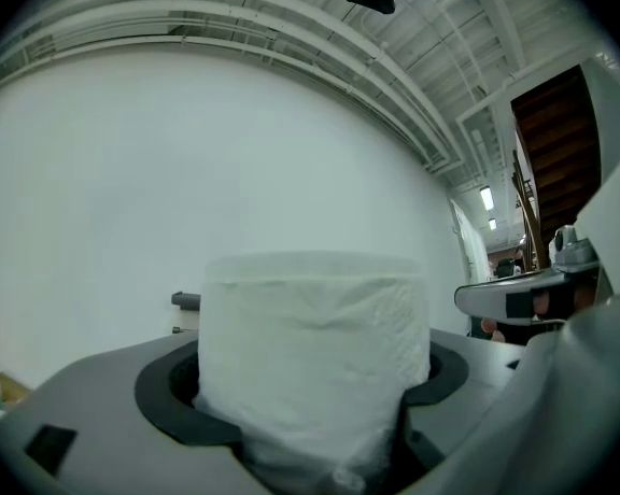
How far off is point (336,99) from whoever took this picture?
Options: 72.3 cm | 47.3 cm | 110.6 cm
110.6 cm
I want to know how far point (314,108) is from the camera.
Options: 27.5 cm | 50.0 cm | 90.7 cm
90.7 cm
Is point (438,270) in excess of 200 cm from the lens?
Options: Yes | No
No
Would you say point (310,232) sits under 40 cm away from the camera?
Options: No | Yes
No
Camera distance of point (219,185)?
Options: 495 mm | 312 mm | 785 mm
495 mm
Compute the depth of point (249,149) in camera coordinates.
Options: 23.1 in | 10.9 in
23.1 in
